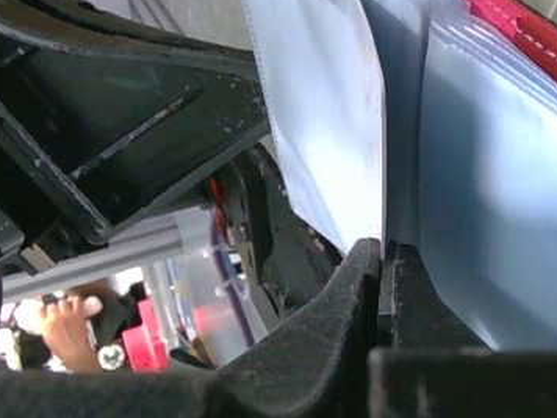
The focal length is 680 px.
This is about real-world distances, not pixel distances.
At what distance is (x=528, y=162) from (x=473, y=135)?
0.02 meters

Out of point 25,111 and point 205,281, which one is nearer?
point 25,111

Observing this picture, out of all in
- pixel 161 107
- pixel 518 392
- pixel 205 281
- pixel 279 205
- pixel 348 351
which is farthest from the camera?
pixel 205 281

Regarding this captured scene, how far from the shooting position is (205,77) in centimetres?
20.9

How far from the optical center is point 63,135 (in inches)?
9.02

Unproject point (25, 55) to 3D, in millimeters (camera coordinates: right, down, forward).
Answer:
(-74, -46, 219)

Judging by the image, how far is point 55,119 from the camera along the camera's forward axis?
227mm

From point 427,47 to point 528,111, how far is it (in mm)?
31

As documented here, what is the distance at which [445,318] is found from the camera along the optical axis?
0.10 m

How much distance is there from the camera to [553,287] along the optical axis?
0.12 m

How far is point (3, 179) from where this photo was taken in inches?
9.25

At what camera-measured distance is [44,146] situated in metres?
0.23

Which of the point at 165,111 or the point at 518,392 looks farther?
the point at 165,111

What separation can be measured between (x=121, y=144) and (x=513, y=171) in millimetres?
140

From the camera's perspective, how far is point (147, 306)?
151.2 cm

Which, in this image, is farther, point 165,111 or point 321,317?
point 165,111

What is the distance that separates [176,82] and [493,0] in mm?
115

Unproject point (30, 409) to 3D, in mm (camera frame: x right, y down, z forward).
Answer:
(-12, 10, 36)

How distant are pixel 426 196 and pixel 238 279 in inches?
13.28

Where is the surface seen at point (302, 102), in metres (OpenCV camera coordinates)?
(0.007, -0.028, 0.179)

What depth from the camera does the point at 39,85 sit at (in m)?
0.22

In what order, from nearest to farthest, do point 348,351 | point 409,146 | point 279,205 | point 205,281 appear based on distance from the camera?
point 348,351
point 409,146
point 279,205
point 205,281

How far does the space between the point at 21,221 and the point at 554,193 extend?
0.568ft
